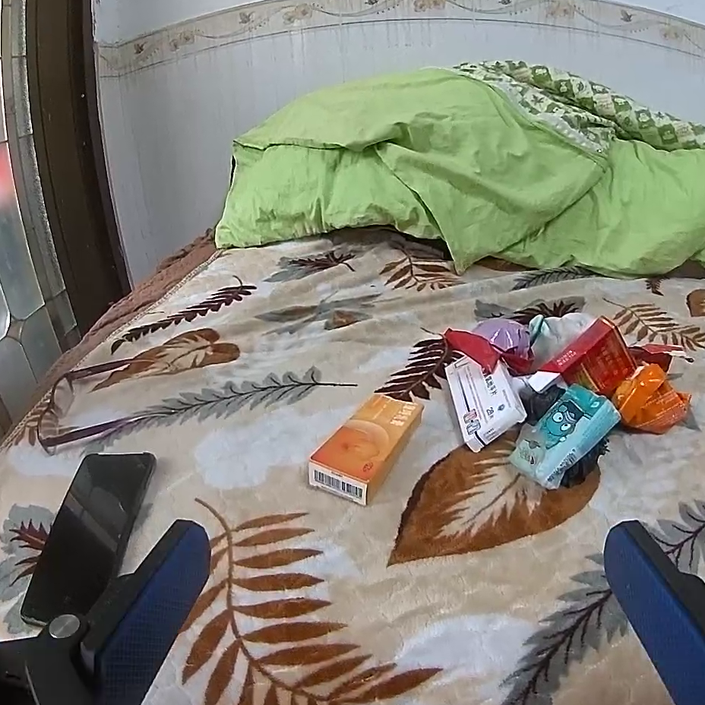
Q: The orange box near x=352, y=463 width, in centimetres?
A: 4.5
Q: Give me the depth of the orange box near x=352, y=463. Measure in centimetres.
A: 29.9
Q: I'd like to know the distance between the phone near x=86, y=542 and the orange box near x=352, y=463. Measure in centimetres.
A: 19.4
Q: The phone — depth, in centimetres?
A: 24.7
